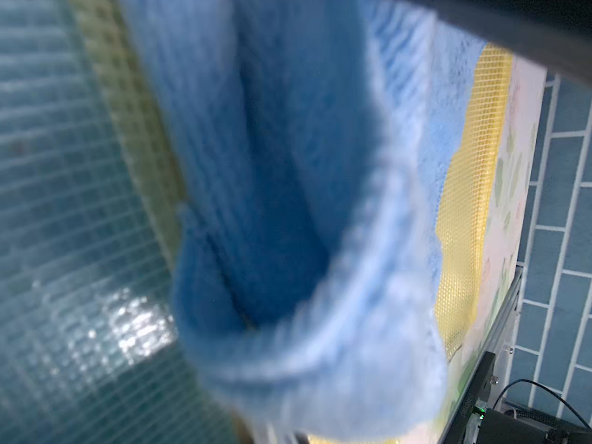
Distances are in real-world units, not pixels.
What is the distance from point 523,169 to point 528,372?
37.0 centimetres

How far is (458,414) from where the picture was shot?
12.28 inches

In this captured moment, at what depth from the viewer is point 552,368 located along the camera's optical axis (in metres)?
0.523

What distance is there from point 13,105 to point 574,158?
58.4 centimetres

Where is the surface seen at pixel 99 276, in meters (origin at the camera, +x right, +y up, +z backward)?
(-0.035, -0.009, -0.053)

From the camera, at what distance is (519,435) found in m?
0.306

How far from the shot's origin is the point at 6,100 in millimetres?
42

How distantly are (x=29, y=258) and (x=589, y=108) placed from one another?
585 mm

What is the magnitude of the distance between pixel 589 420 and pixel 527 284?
0.780 feet

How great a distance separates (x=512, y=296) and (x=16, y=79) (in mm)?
597

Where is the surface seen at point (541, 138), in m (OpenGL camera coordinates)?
(0.344, 0.107, -0.467)

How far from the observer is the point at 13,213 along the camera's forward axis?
0.044m

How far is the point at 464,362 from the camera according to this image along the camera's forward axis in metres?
0.310

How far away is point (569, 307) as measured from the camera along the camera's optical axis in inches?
19.17

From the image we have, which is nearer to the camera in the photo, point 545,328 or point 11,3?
point 11,3

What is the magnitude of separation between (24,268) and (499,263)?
0.428 m

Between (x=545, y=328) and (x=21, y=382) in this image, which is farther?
(x=545, y=328)

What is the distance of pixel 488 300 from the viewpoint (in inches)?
14.09

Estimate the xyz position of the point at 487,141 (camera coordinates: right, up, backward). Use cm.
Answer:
(14.7, 5.6, -25.4)

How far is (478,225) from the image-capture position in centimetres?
26.5

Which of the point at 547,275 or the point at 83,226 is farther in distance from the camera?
the point at 547,275
